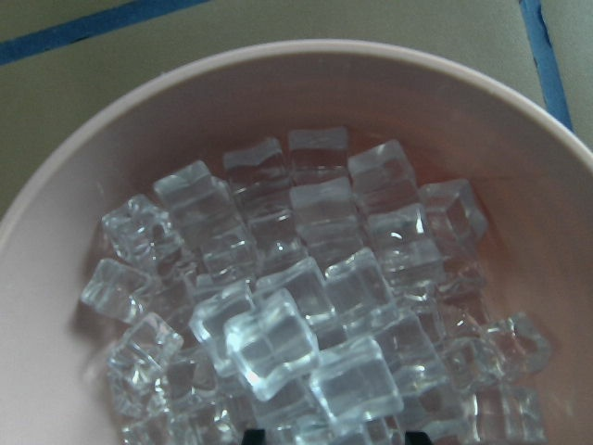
Operator: Am I right that the ice at (272, 348) is wider than 1 cm? True or false?
Robot: True
